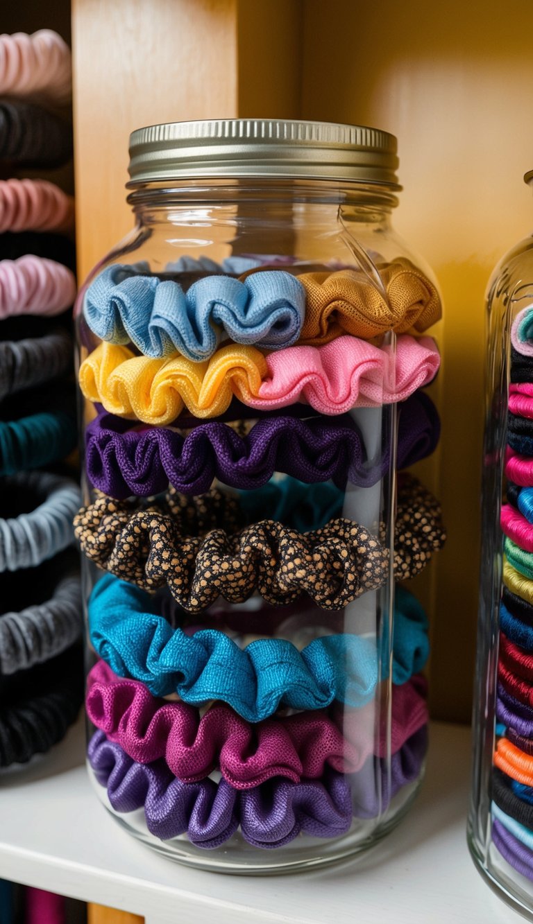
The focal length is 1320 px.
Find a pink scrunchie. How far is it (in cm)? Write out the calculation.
Position in the image: (239, 735)
Endpoints: (91, 721), (416, 730)
Size in pixels = sqrt((416 - 91)^2 + (730 - 721)^2) = 325 px
Real size: about 10.0 cm
Distance from the camera = focal length * real size / size in pixels = 1320 * 10.0 / 325 = 40.6 cm
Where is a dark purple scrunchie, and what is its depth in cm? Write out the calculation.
Position in the image: (249, 455)
Endpoints: (88, 463), (438, 438)
Size in pixels = sqrt((438 - 88)^2 + (463 - 438)^2) = 351 px
Real size: about 10.6 cm
Distance from the camera = focal length * real size / size in pixels = 1320 * 10.6 / 351 = 39.9 cm
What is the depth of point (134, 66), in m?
0.485
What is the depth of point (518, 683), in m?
0.398
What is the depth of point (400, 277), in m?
0.419
